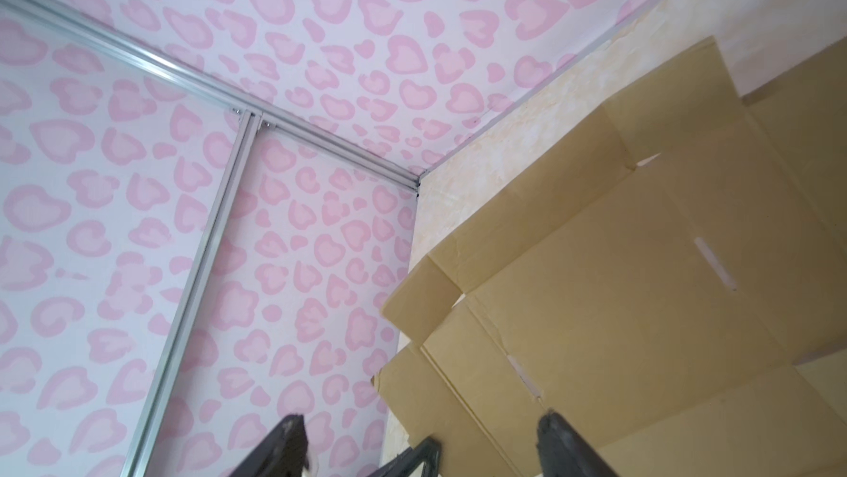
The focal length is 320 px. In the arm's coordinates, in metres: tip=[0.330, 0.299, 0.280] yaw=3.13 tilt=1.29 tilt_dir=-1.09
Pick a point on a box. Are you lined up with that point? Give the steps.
Box: pixel (657, 269)
Where the gripper would land if lowered vertically: (750, 450)
Offset right in the image ≈ 0.016 m, after correcting for the viewing angle (in raw pixels, the point is left of the landing spot)
Offset up in the image ≈ 0.093 m
Image right, in the arm's axes = (cos(yaw), sin(yaw)) = (cos(3.13), sin(3.13)) = (-1.000, 0.012)
Image up, in the arm's axes = (-sin(yaw), cos(yaw)) = (-0.012, -1.000)
Move = offset right × image right + offset up × image up = 0.016 × (-1.000, 0.012) + 0.093 × (-0.012, -1.000) = (-0.017, -0.093) m
New position = tip + move = (0.330, 0.299) + (-0.017, -0.093) = (0.313, 0.206) m
Distance to move = √((-0.017)² + (-0.093)²) = 0.095 m
Lined up (within 0.02 m)? 0.095 ≥ 0.02, so no
